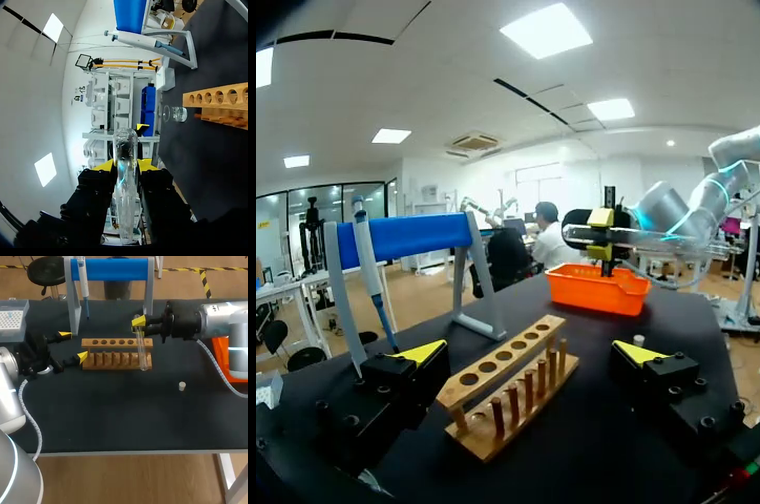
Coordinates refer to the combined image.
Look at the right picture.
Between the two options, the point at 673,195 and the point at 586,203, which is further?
the point at 586,203

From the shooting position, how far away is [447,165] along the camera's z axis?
506.0cm

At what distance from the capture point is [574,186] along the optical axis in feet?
17.712

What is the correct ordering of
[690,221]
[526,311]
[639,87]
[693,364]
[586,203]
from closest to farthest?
1. [693,364]
2. [690,221]
3. [526,311]
4. [639,87]
5. [586,203]

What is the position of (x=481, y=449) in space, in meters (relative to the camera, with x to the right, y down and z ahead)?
(-0.037, 0.217, 0.174)

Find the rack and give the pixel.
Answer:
(507, 383)

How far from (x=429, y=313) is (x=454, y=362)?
2.269 metres

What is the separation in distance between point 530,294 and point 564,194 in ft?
17.581

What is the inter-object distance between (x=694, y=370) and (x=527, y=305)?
0.591 m

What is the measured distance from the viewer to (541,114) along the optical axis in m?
2.918

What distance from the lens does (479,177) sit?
575.2 cm

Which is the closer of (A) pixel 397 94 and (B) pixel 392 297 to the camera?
(A) pixel 397 94

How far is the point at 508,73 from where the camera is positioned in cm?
184.2

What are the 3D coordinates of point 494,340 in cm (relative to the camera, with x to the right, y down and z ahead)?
(-3.2, 18.7, 44.7)

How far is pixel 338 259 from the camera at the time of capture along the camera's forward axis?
0.244m

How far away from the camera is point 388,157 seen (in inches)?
165.27

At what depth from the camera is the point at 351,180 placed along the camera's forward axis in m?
4.422

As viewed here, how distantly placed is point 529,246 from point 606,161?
3.891m
